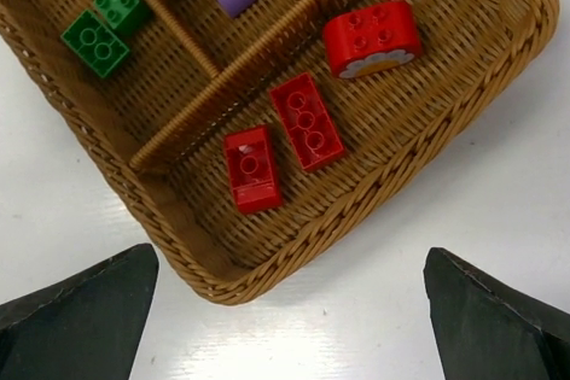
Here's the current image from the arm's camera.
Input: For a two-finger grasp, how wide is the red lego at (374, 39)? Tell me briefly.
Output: I'd put it at 6.0 centimeters.
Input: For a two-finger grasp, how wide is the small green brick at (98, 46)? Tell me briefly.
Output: I'd put it at 3.2 centimeters.
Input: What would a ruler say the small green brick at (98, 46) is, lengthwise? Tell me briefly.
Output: Probably 5.3 centimeters.
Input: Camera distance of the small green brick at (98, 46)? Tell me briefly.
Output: I'd say 37.5 centimeters.
